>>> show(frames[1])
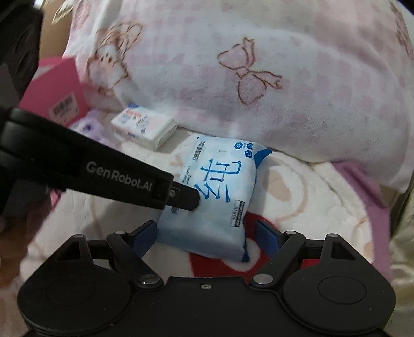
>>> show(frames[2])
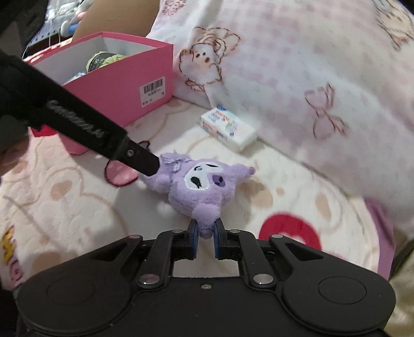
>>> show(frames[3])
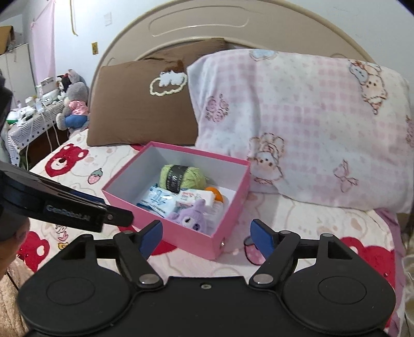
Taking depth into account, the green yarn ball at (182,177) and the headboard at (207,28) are 492 millimeters apart.
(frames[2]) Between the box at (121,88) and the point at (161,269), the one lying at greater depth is the box at (121,88).
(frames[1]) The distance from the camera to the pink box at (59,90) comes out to 191 millimeters.
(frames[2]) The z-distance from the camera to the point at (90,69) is 302 millimeters.
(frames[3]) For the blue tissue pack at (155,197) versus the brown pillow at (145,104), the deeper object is the brown pillow.
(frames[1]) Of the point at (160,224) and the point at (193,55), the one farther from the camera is the point at (193,55).
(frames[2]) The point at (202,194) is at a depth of 149 millimeters.
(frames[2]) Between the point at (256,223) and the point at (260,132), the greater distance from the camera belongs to the point at (260,132).
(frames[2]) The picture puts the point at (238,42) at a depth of 250 millimeters.
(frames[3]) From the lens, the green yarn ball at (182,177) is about 465 millimeters away.
